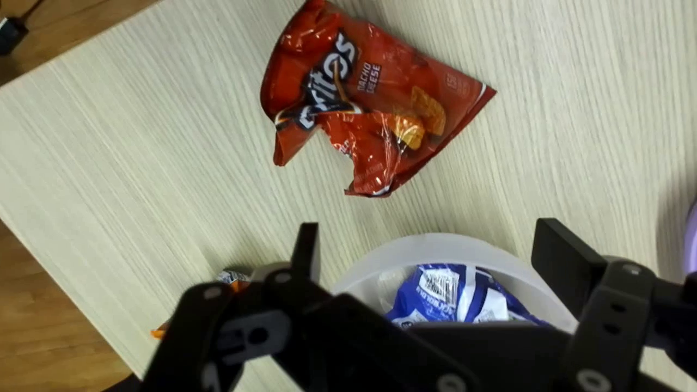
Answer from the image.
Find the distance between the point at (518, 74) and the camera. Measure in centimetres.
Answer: That's 28.0 centimeters.
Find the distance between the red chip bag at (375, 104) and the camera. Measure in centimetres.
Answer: That's 24.2 centimeters.
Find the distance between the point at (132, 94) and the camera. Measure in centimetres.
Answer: That's 31.8 centimeters.
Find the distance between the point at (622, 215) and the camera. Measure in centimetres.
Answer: That's 31.6 centimeters.
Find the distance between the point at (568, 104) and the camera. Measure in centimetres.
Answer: That's 28.5 centimeters.
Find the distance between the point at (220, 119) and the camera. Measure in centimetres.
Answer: That's 32.0 centimeters.
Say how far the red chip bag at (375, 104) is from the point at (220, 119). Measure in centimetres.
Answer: It's about 14.3 centimeters.
